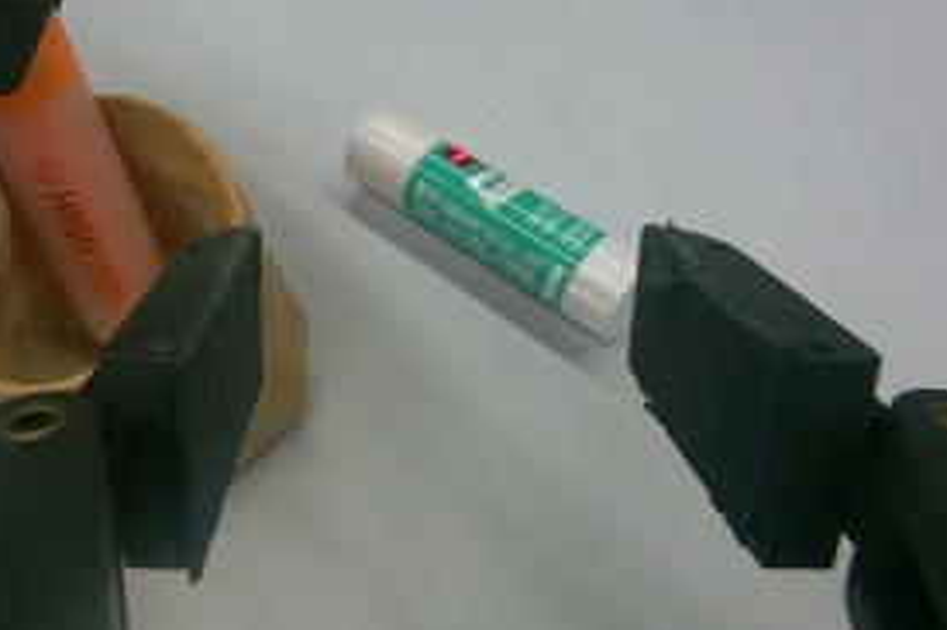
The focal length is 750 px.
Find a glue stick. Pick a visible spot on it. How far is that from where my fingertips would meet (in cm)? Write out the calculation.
Where the fingertips would meet: pixel (440, 279), depth ≈ 11.2 cm
Glue stick: pixel (490, 225), depth ≈ 20.7 cm
Forward = object depth − fingertip depth = 20.7 − 11.2 = 9.5 cm
Right of the fingertips ≈ 2.1 cm
Down from the fingertips ≈ -0.9 cm
Distance = √(forward² + right² + down²) = √(9.5² + 2.1² + (-0.9)²) = 9.8 cm
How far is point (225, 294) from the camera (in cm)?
8.3
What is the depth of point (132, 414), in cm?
6.9
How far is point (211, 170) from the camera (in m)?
0.16
